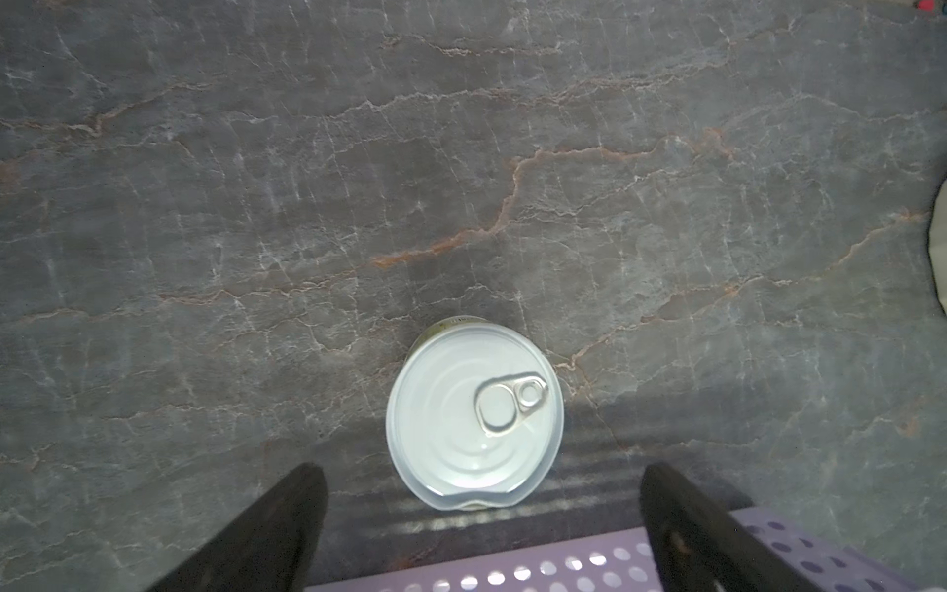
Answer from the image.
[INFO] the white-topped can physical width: 2.9 inches
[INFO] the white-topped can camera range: 5.5 inches
